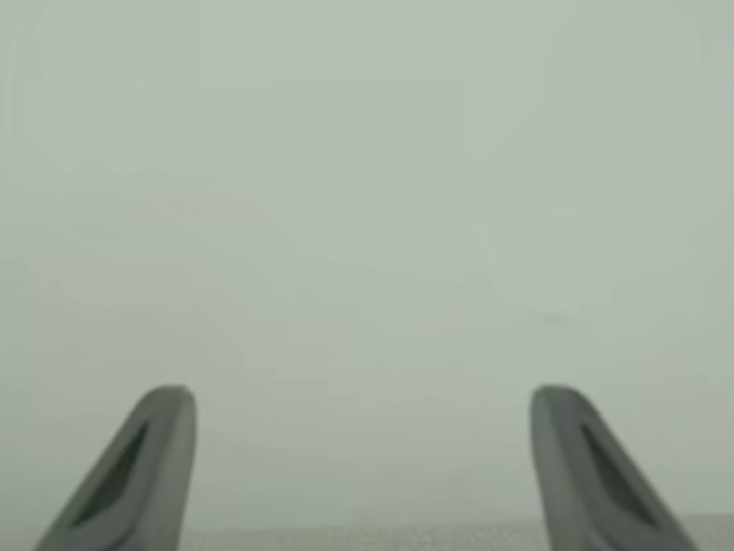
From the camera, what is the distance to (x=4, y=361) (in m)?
0.622

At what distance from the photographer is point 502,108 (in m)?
0.585

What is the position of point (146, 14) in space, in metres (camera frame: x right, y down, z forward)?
(-0.146, -0.171, 0.571)

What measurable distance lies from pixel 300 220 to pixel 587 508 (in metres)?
0.526

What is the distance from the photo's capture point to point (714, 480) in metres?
0.649

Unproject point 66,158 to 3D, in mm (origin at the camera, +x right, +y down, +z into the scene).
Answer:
(-208, -81, 590)

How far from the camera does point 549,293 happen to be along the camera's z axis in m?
0.615

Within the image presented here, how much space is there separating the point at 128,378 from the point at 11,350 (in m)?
0.090

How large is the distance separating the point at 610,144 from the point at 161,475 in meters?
0.547

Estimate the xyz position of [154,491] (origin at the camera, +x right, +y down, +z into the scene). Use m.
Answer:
(-0.023, 0.023, 0.088)

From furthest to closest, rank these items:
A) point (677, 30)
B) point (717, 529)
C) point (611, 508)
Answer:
point (677, 30) > point (717, 529) > point (611, 508)

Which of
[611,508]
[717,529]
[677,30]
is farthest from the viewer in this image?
[677,30]

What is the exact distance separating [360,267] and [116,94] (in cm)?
20.4

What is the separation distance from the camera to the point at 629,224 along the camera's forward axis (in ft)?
1.979

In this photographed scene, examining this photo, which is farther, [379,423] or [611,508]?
[379,423]

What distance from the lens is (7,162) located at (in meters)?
0.590

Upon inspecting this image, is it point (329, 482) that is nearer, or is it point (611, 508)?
point (611, 508)

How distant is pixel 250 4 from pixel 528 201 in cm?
22.9

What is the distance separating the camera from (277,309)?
61.5 cm

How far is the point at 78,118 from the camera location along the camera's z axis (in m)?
0.585

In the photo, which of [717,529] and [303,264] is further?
[303,264]

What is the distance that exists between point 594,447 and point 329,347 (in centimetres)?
53.4

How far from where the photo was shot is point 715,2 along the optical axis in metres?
0.572
